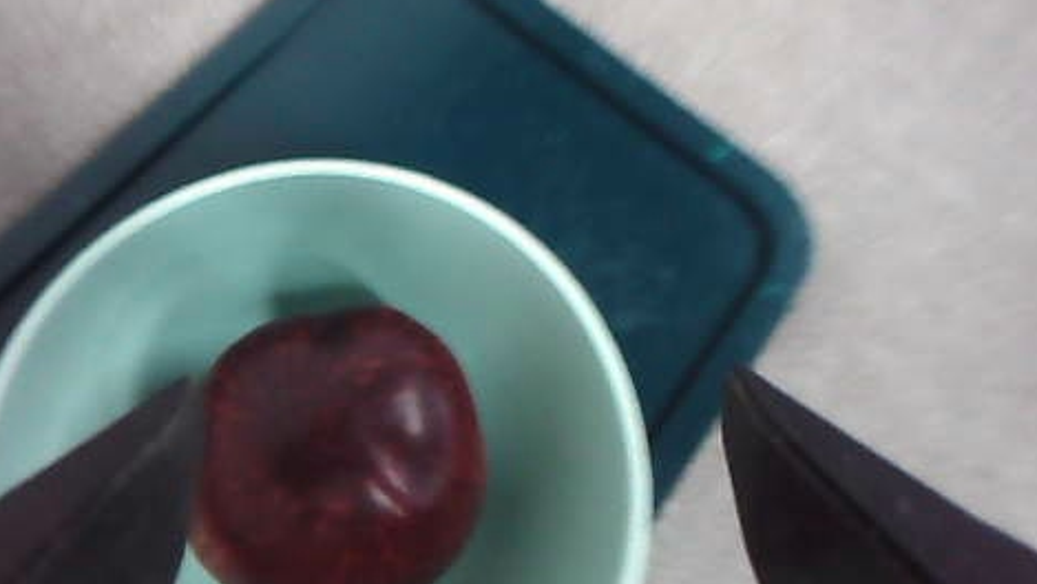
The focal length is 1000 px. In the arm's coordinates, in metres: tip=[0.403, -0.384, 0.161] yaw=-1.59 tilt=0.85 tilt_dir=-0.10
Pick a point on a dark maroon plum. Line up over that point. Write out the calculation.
Dark maroon plum: pixel (337, 459)
Spot straight below the gripper: (436, 506)
Offset right in the picture ≈ -0.019 m
Offset up in the picture ≈ 0.007 m
Picture right, in the arm's axes = (cos(yaw), sin(yaw)) = (cos(-1.59), sin(-1.59)) = (-0.019, -1.000)
Picture up, in the arm's axes = (-sin(yaw), cos(yaw)) = (1.000, -0.019)
Move = offset right × picture right + offset up × picture up = -0.019 × (-0.019, -1.000) + 0.007 × (1.000, -0.019) = (0.007, 0.019) m
Target = tip + move = (0.403, -0.384) + (0.007, 0.019) = (0.410, -0.365) m
Length of the move = √(0.007² + 0.019²) = 0.02025 m
Lined up to begin with (within 0.02 m)? 0.02025 ≥ 0.02, so no
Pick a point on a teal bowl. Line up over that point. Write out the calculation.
Teal bowl: pixel (567, 361)
Spot straight below the gripper: (436, 506)
Offset right in the picture ≈ 0.027 m
Offset up in the picture ≈ 0.030 m
Picture right, in the arm's axes = (cos(yaw), sin(yaw)) = (cos(-1.59), sin(-1.59)) = (-0.019, -1.000)
Picture up, in the arm's axes = (-sin(yaw), cos(yaw)) = (1.000, -0.019)
Move = offset right × picture right + offset up × picture up = 0.027 × (-0.019, -1.000) + 0.030 × (1.000, -0.019) = (0.029, -0.028) m
Target = tip + move = (0.403, -0.384) + (0.029, -0.028) = (0.432, -0.412) m
Length of the move = √(0.029² + (-0.028)²) = 0.040 m
Lined up to begin with (within 0.02 m)? 0.040 ≥ 0.02, so no
